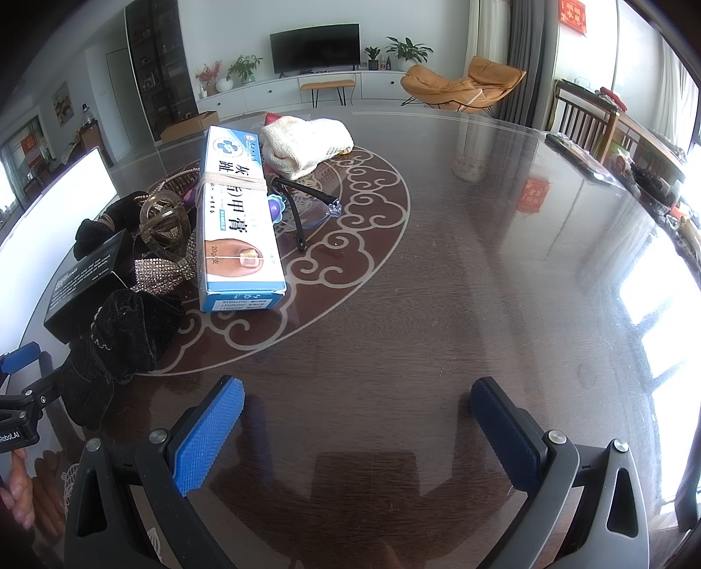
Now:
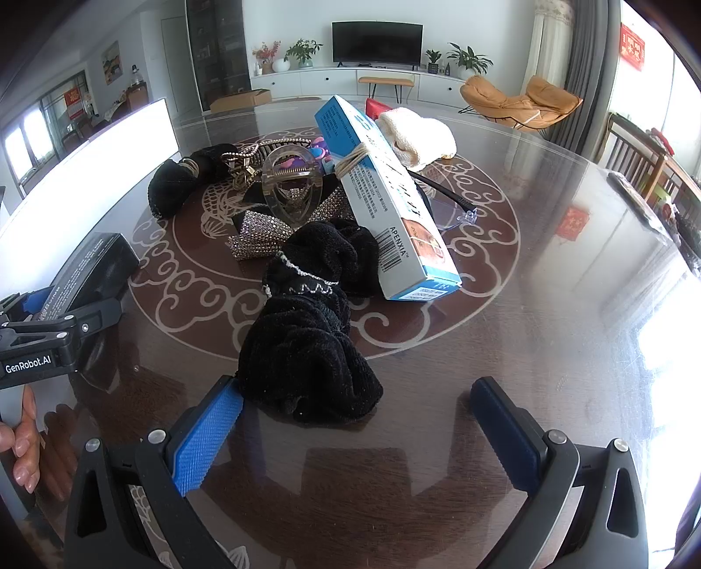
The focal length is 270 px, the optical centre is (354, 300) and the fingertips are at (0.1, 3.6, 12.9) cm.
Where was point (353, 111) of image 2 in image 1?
[222, 138]
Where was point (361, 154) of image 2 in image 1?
[201, 184]
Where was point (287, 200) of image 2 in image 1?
[169, 240]
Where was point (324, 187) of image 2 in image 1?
[190, 221]
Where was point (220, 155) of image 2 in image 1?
[133, 202]
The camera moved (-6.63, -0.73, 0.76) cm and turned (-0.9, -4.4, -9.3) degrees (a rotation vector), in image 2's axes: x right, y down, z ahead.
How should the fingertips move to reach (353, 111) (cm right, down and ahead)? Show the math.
Match in image 1: (222, 138)
Lens distortion: too large to triangulate
Depth ≈ 15.2 cm
Right of the camera ≈ -0.1 cm
Down from the camera ≈ -12.9 cm
From the fingertips = (right, down, depth) − fingertips = (-0.1, -12.9, 15.2) − (0.1, 3.6, 12.9) = (-0.2, -16.5, 2.3) cm
Between the fingers? no
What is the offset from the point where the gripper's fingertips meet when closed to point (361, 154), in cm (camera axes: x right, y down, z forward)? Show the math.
Match in image 1: (201, 184)
Lens distortion: too large to triangulate
Depth ≈ 12.7 cm
Right of the camera ≈ 0.3 cm
Down from the camera ≈ -7.7 cm
From the fingertips = (right, down, depth) − fingertips = (0.3, -7.7, 12.7) − (0.1, 3.6, 12.9) = (0.2, -11.3, -0.2) cm
Between the fingers? no
